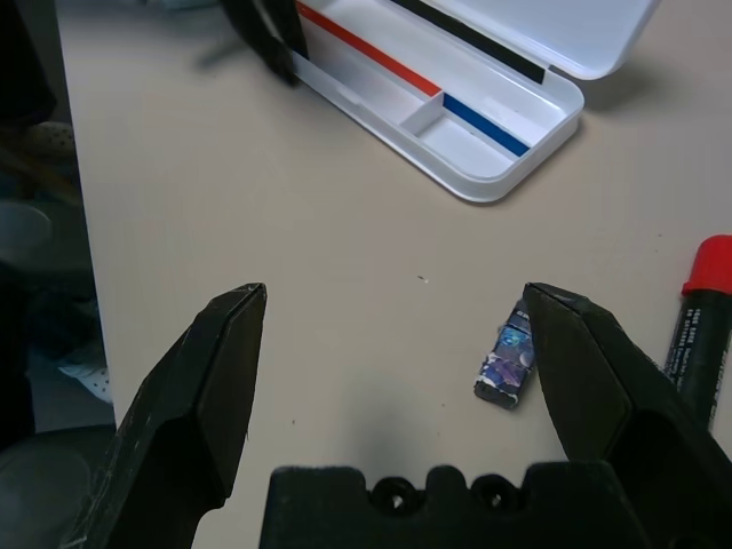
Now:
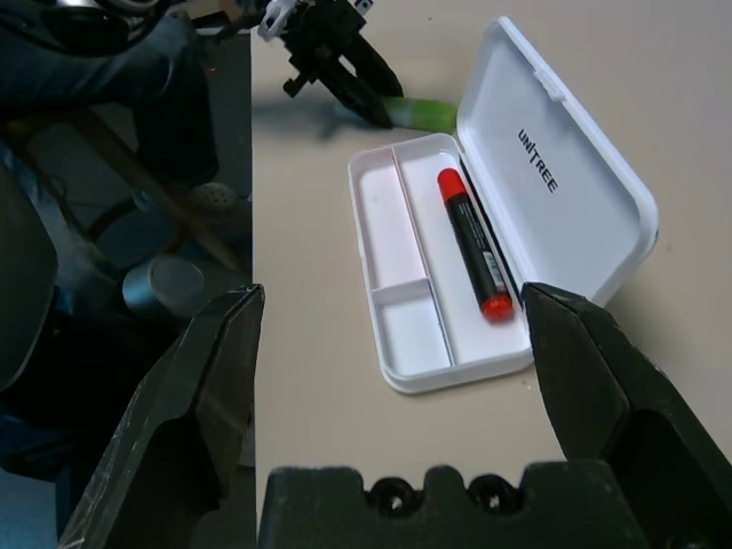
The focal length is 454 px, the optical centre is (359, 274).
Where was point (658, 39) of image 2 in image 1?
out of view
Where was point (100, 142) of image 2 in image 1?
out of view
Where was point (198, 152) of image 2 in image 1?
[22, 82]
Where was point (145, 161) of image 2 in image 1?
out of view
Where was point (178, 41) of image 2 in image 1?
out of view
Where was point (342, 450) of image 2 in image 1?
hidden
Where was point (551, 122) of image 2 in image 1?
out of view
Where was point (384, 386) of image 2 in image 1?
hidden
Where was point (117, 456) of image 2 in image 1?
on the gripper
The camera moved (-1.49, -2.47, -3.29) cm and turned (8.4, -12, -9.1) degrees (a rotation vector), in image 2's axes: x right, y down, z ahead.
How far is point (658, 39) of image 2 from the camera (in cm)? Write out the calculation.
Same point in image 1: out of view, so can't triangulate
Depth: about 40.2 cm
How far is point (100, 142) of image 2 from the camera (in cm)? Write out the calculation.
Same point in image 1: out of view, so can't triangulate
Depth: about 90.1 cm
